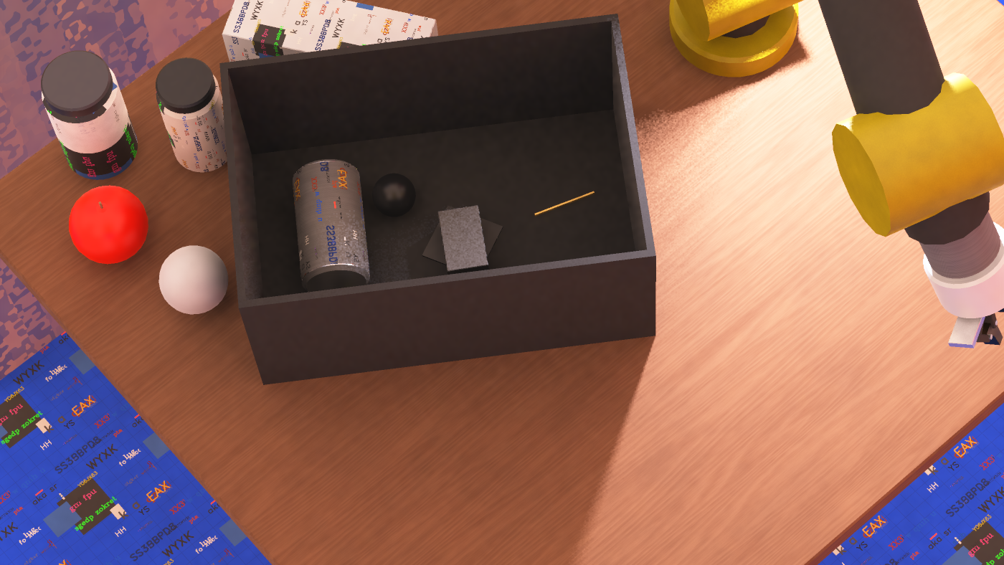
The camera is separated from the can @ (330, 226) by 253 centimetres.
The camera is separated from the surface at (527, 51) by 253 centimetres.
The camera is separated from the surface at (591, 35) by 252 centimetres.
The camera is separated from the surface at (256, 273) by 253 centimetres.
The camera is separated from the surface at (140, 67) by 323 centimetres.
